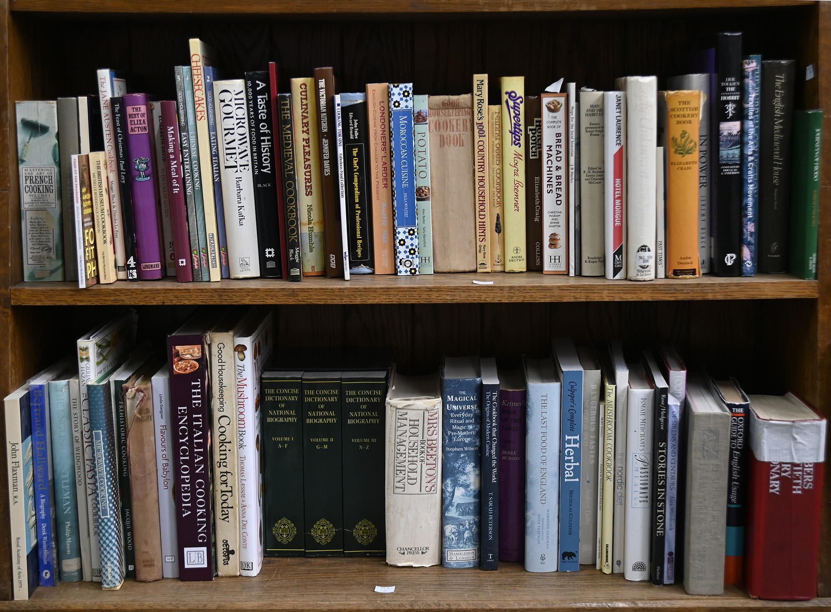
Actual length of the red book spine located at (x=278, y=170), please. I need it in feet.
0.8
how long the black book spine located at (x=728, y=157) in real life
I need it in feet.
0.9
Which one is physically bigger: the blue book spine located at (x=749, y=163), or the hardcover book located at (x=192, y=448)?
hardcover book
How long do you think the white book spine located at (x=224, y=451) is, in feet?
1.0
